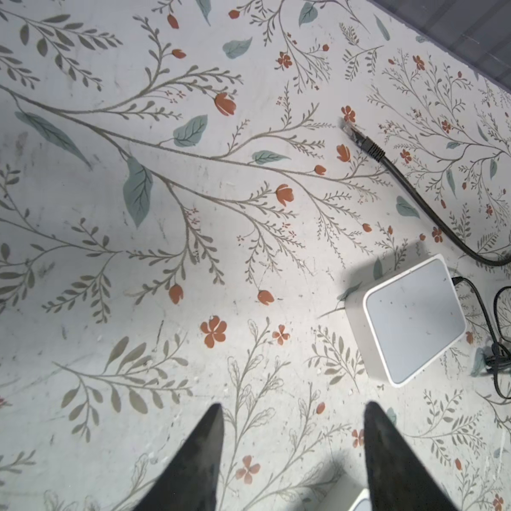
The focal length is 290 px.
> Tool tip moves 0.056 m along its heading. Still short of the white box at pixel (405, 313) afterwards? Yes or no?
yes
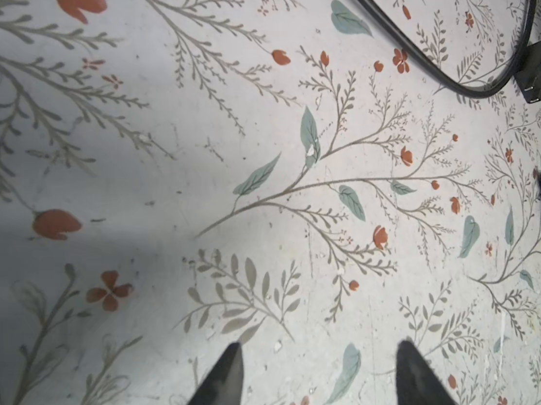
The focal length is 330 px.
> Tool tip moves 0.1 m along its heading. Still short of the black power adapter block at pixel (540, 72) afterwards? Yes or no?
yes
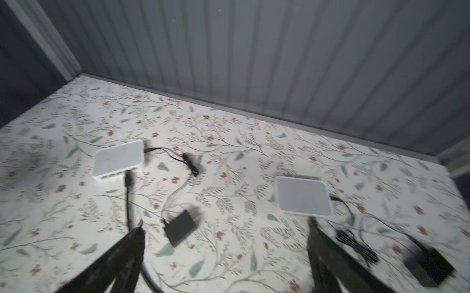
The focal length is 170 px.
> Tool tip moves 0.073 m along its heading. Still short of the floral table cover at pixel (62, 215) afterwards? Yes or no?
yes
